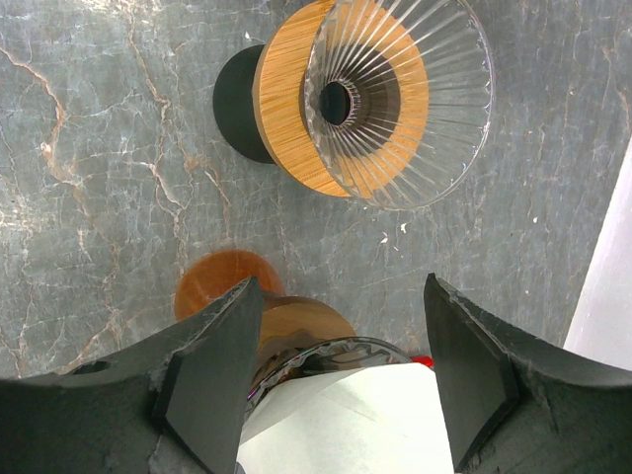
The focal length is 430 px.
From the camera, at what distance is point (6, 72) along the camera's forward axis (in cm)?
28.0

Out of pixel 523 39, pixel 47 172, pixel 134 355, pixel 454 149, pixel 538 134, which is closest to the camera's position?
pixel 134 355

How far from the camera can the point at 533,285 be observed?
0.55 metres

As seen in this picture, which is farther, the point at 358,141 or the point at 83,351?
the point at 83,351

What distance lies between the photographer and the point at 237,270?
0.37m

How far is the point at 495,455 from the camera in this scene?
7.7 cm

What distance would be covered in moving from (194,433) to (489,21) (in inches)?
18.28

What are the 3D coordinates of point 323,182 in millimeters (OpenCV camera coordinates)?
(4, -29, 226)

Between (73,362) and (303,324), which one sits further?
(73,362)

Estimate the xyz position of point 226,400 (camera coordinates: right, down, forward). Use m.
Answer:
(-0.021, 0.040, 0.105)

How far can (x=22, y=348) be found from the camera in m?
0.32

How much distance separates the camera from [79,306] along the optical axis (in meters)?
0.33

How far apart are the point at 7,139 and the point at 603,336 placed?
71.7cm

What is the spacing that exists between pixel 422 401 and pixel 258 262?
21.9 centimetres

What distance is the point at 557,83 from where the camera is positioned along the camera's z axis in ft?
1.56

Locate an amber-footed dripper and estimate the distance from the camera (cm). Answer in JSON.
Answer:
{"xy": [300, 322], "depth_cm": 24.6}

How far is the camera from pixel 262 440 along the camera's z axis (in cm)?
15.6

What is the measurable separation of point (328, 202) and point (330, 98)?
163mm

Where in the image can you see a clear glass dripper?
[375,99]
